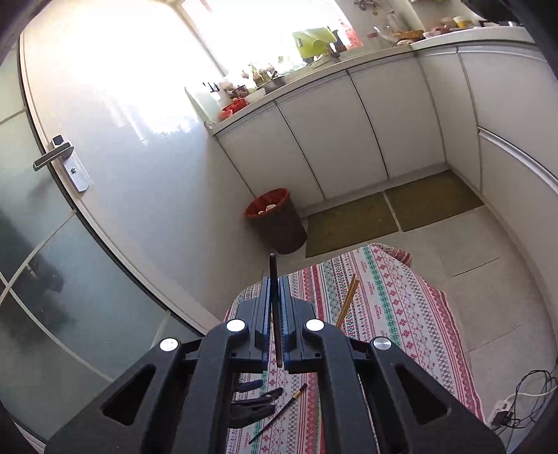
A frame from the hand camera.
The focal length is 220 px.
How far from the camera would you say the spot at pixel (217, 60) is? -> Around 1323 millimeters.
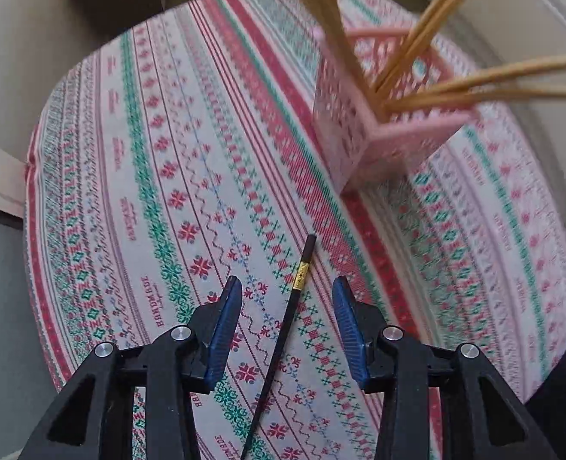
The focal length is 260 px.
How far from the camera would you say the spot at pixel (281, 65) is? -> Around 223 millimeters.
